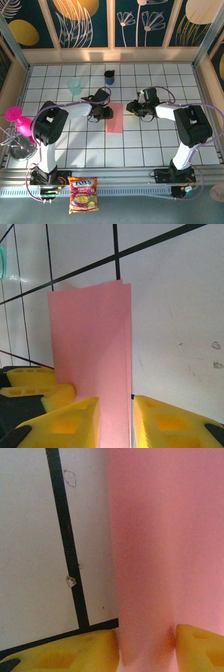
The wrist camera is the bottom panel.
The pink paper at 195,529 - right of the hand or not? Yep
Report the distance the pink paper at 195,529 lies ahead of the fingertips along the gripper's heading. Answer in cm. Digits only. 1.9
